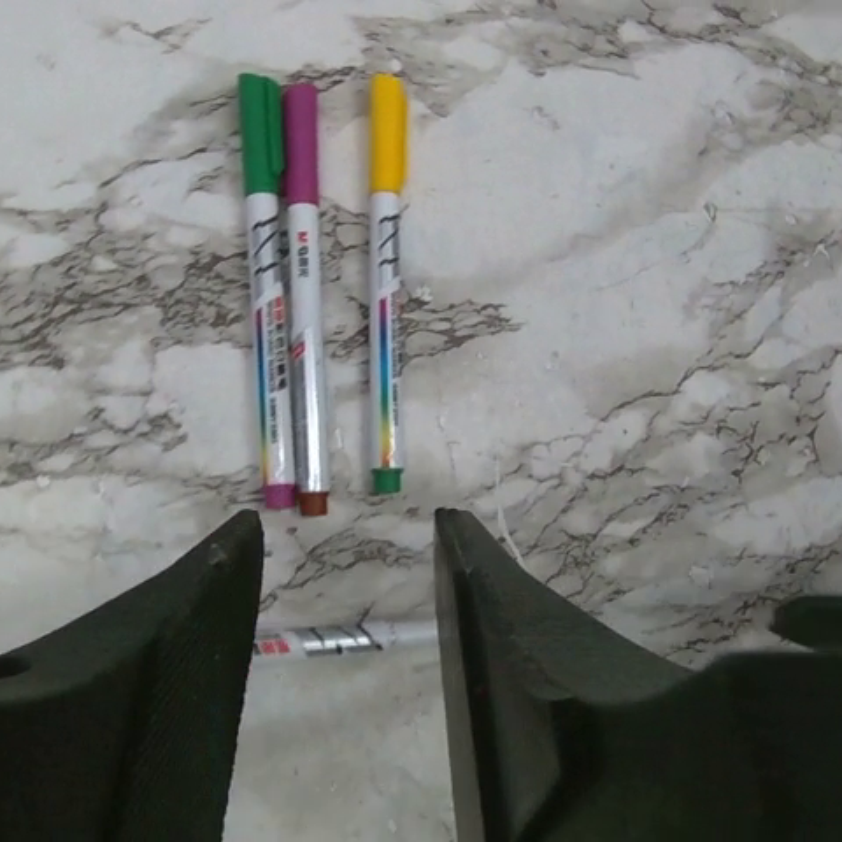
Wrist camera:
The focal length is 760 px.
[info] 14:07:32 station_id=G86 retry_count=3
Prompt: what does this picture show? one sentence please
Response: a dark two-fingered gripper over a marbled surface with several marker pens lying on it.

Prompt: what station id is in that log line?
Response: station id G86

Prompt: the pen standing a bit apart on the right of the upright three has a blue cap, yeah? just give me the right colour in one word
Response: yellow

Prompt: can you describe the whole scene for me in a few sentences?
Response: three slim white-bodied marker pens lie side by side on a marble-patterned surface, with green, purple and yellow caps. another pen lies crosswise below them, partly hidden by the two dark gripper fingers reaching in from the bottom of the view.

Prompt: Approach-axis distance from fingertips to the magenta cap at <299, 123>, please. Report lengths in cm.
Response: 15.3

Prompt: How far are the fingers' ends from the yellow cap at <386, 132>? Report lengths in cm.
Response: 16.0

